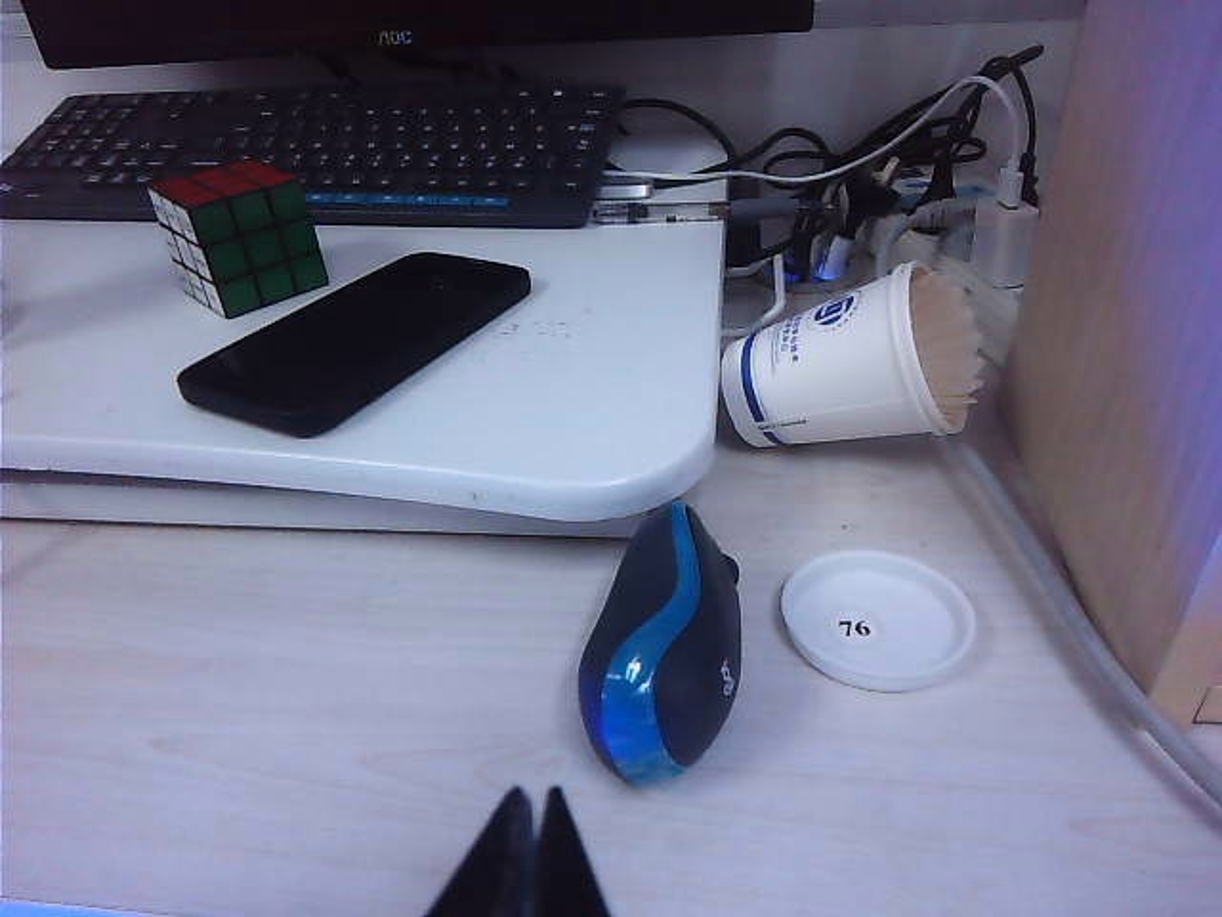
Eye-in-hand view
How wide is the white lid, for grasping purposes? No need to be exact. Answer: My estimate is 71 mm.
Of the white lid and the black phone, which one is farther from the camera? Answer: The black phone is more distant.
